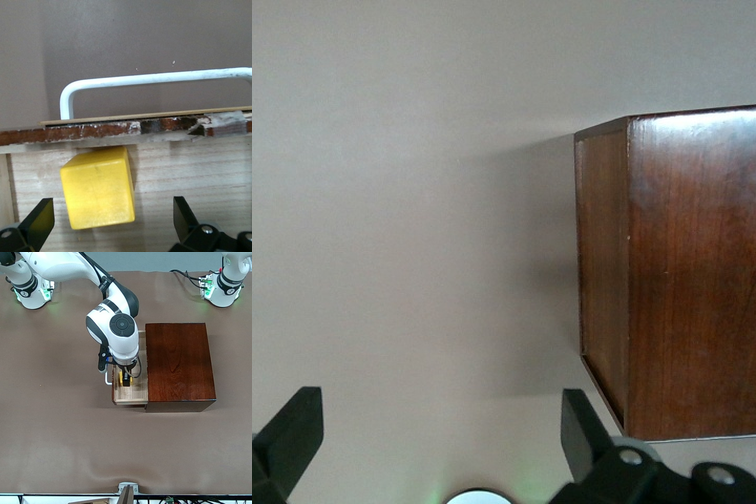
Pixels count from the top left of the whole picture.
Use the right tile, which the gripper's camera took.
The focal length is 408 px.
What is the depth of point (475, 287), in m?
0.627
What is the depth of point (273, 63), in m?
0.566
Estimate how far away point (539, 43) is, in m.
0.552
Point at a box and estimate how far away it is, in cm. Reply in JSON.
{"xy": [695, 274], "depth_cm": 39.8}
